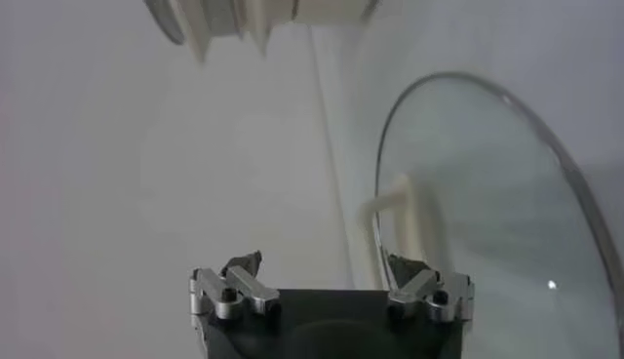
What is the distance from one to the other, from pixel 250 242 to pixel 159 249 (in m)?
0.17

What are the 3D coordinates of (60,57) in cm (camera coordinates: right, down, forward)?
(-50.2, -24.5, 63.1)

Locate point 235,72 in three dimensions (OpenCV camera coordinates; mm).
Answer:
(-165, -228, 677)

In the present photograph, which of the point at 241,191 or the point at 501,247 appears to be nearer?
the point at 501,247

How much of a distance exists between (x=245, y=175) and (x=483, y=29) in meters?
0.51

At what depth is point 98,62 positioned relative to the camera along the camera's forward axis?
0.64 m

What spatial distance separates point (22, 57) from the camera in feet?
2.04

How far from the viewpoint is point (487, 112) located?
0.685ft

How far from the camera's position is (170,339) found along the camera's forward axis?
56.4 cm

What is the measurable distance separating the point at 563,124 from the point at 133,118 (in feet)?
2.22

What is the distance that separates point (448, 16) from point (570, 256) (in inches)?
6.87

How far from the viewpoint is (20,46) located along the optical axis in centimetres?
62.5

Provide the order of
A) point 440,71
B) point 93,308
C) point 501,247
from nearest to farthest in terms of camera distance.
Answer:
point 501,247 → point 440,71 → point 93,308

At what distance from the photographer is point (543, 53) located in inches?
6.33

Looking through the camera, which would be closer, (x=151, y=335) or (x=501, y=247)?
(x=501, y=247)

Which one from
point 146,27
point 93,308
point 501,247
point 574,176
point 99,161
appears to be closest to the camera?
point 574,176

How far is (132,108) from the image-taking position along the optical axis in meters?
0.63

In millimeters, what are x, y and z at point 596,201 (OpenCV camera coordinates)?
(133, 10, 149)

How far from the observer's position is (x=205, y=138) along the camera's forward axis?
641 mm

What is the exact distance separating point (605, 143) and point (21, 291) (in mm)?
777

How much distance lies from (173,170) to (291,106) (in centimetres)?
27.0

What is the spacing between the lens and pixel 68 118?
2.002 ft

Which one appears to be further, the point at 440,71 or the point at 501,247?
the point at 440,71
